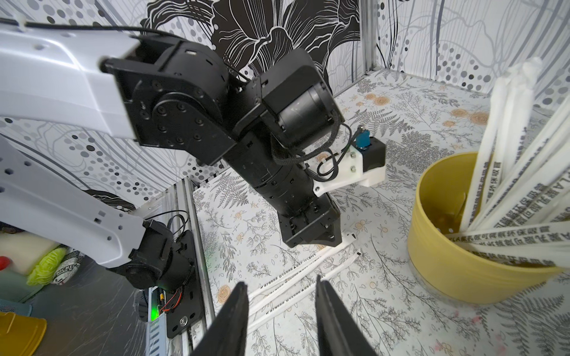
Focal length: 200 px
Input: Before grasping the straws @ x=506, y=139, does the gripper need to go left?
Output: No.
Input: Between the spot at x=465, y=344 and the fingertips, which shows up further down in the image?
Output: The spot at x=465, y=344.
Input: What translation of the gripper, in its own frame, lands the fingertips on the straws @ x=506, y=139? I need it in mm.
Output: 212 mm to the right; 34 mm up; 124 mm forward.
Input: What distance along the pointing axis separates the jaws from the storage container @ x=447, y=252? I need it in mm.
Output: About 69 mm.
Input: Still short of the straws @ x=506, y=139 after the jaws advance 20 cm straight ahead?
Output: No.
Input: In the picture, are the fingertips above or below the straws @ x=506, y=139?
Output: Below.
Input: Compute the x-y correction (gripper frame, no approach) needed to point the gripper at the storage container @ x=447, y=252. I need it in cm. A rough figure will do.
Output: 15 cm to the right; 5 cm down.
